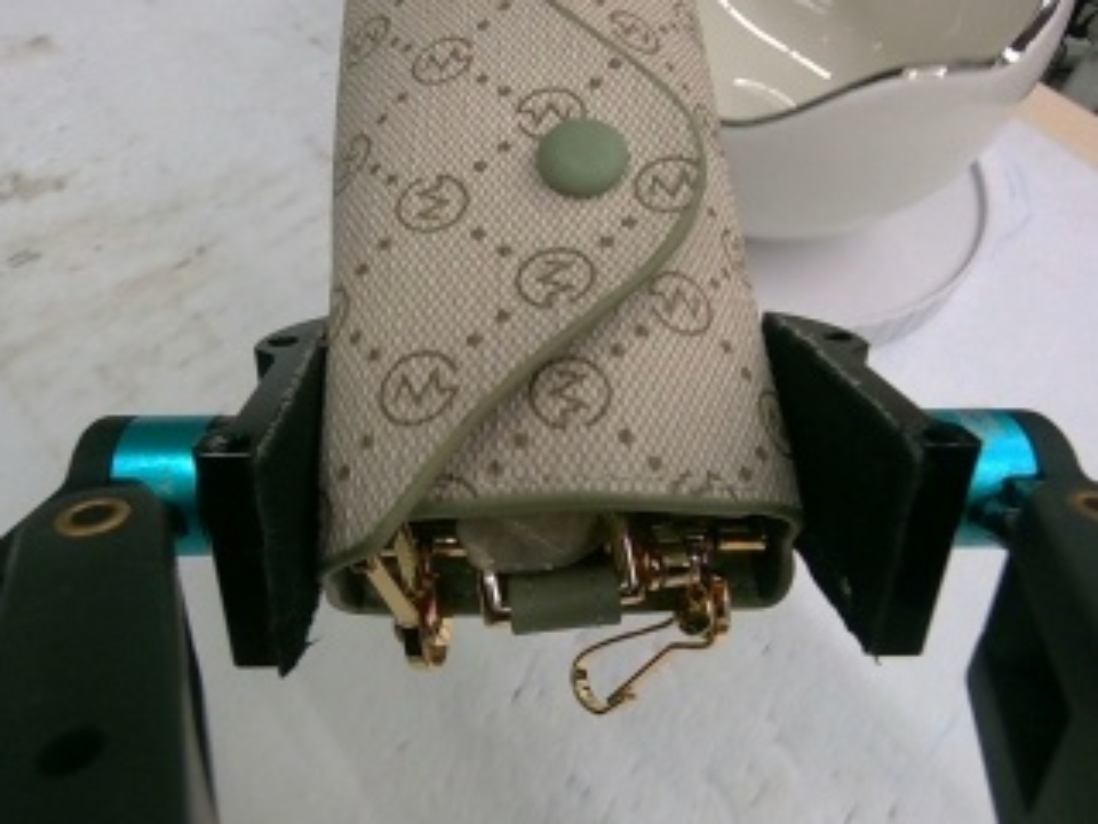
1. Tell me which of the key pouch seen at column 540, row 290 and the bowl seen at column 866, row 121 is more distant from the lens.
bowl
2. How far does the sage-green snap button seen at column 581, row 156 lie from the point of view of this shot, in inches? Roughly is fine. Just the number.
4
